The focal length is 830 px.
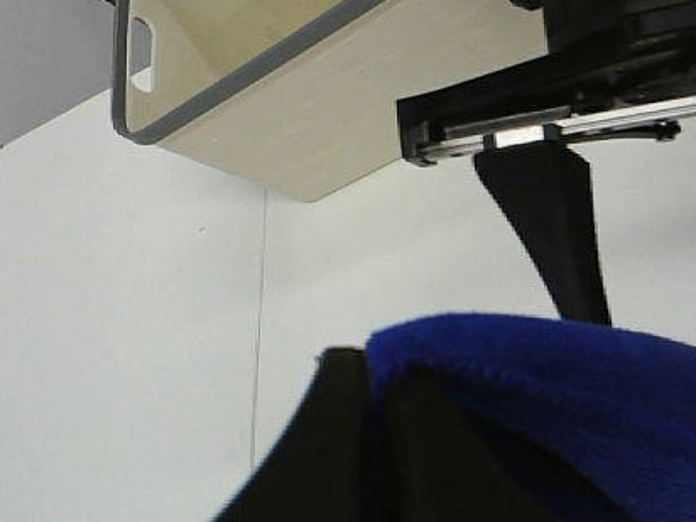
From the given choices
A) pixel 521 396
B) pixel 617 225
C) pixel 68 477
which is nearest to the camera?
pixel 521 396

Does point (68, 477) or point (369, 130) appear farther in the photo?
point (68, 477)

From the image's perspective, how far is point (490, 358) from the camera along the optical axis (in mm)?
116

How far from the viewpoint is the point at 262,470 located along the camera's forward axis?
0.285ft

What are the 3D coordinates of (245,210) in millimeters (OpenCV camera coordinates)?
(-109, -54, 887)

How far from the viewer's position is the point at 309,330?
77.6 cm

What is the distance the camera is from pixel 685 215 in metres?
0.579

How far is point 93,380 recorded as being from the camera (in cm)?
96.8

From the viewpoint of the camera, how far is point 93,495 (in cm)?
90.8

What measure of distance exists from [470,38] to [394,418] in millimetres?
551

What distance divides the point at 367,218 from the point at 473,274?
0.134 meters

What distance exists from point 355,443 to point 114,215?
999 millimetres

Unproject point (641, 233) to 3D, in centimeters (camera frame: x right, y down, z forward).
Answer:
(21.0, -2.0, 59.6)

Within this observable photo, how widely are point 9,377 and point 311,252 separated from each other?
1.652 feet

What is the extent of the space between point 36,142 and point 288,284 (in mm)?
617

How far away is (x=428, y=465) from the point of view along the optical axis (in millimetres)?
87

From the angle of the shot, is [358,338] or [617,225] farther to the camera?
[358,338]

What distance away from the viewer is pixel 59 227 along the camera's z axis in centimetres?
112.0

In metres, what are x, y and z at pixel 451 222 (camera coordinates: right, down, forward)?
(0.088, -0.033, 0.707)

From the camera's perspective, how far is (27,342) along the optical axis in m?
1.083

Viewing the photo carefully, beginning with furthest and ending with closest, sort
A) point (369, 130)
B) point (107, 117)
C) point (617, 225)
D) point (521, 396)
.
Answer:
point (107, 117)
point (369, 130)
point (617, 225)
point (521, 396)

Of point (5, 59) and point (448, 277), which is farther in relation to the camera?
point (5, 59)

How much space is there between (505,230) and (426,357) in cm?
57.0
